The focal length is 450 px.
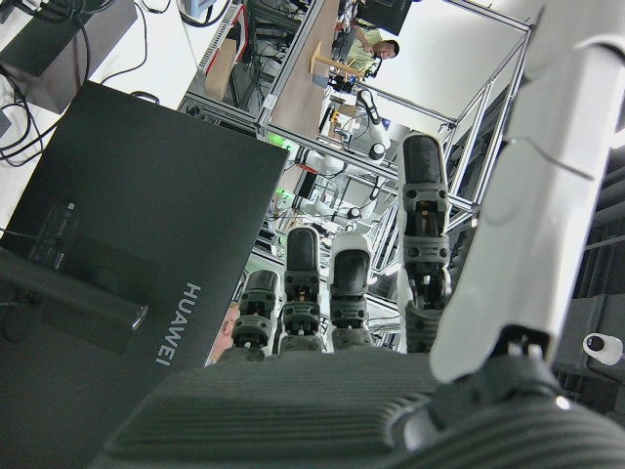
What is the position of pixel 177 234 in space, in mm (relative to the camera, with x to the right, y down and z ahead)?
(-179, -5, 593)

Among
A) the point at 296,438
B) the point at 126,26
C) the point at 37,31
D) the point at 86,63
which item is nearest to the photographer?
the point at 296,438

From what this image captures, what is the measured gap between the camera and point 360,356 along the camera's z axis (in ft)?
0.334

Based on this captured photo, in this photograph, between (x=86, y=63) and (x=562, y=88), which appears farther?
(x=86, y=63)

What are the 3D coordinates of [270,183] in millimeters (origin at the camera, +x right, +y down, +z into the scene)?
(-59, -73, 608)

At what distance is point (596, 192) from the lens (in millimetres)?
79

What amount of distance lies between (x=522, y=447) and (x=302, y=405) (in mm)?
37

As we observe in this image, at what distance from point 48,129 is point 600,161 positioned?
78.2 cm

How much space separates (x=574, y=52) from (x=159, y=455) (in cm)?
9.9

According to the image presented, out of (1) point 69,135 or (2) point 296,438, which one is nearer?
(2) point 296,438

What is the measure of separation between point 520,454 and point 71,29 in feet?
2.452

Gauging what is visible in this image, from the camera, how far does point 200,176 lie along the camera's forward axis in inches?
23.93

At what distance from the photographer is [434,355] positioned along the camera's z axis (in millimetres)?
90

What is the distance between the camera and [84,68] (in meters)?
0.677

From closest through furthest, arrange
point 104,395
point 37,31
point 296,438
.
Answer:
point 296,438, point 104,395, point 37,31

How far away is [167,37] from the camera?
1.011 m

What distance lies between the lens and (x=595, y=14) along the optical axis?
76mm

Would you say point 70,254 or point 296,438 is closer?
point 296,438

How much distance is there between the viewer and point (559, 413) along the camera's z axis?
6.3 cm

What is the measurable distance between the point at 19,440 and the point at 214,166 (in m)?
0.420

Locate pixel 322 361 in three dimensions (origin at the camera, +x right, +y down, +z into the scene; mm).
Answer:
(2, 27, 101)

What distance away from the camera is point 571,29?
0.258 feet

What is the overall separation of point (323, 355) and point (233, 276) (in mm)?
496
